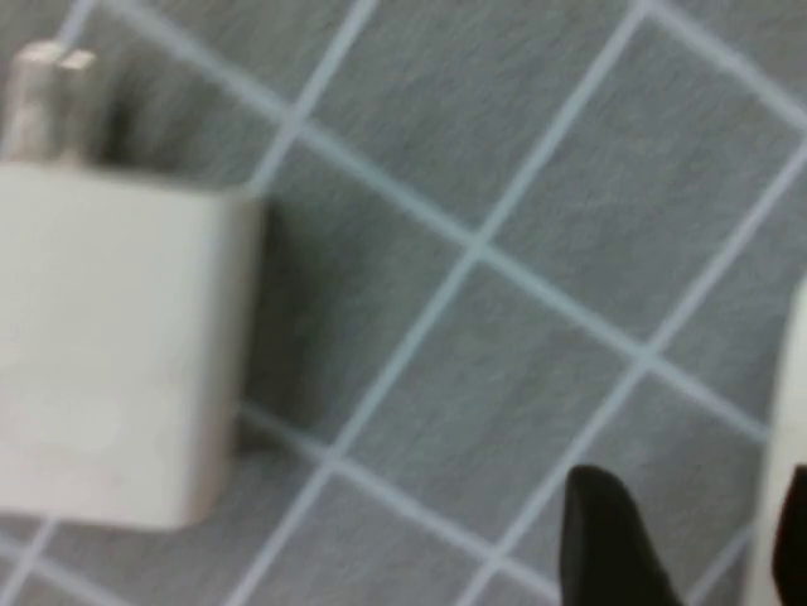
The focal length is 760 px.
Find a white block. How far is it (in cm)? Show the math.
Location: (114, 341)
Edges: (92, 522), (133, 176)
Apparent size = √((133 - 92)² + (522 - 176)²) = 348 px
Real size ≈ 5.3 cm
Distance from the camera = focal length × real size / apparent size = 760 × 5.3 / 348 = 11.6 cm
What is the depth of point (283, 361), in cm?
14.6
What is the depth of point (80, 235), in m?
0.11
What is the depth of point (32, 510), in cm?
11.8
